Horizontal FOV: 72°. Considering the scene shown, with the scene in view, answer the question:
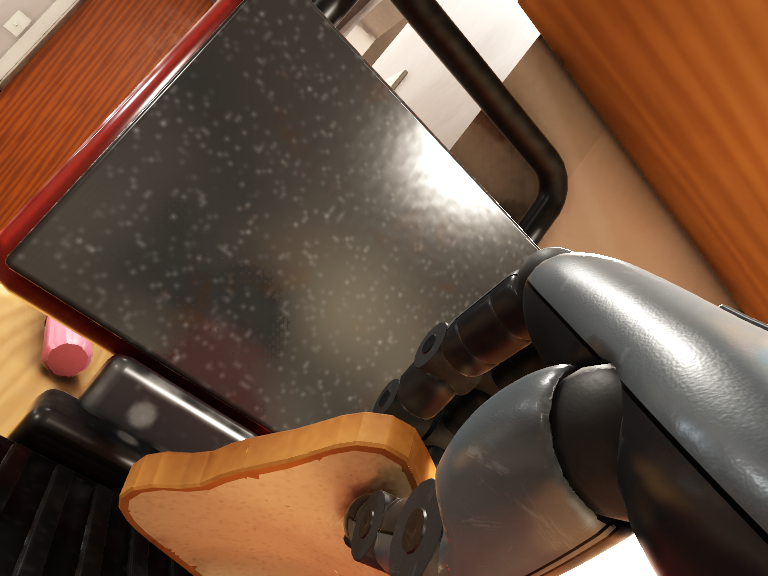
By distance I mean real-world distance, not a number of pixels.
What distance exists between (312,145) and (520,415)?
239 mm

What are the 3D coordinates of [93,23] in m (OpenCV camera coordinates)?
(-1.578, -1.437, 2.849)

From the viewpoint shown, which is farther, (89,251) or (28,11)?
(28,11)

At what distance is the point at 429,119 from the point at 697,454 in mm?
463

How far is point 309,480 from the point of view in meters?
0.161

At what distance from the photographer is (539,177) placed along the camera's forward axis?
39.9 cm

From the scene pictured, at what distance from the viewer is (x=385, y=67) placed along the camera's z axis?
2.913 feet

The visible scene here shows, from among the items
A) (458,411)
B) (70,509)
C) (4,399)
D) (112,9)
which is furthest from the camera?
(112,9)

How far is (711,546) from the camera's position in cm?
5.6

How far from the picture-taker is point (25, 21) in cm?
267.8

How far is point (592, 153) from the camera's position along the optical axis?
44.9cm

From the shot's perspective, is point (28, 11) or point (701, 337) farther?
point (28, 11)

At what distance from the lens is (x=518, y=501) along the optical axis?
8.4 cm

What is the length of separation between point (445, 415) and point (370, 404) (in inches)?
5.70

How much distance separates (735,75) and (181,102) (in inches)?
13.13

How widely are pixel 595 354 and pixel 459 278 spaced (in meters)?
0.257

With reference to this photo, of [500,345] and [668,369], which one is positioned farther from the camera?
[500,345]

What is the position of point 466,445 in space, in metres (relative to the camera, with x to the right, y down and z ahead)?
(0.015, 0.028, 0.095)

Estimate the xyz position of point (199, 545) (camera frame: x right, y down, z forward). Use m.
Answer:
(-0.069, 0.096, 0.195)

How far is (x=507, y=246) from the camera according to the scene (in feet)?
1.186

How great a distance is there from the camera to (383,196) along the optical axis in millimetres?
316

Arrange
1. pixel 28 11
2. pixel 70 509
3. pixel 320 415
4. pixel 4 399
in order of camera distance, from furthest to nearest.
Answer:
1. pixel 28 11
2. pixel 4 399
3. pixel 320 415
4. pixel 70 509

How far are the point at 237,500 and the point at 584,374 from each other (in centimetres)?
12.9
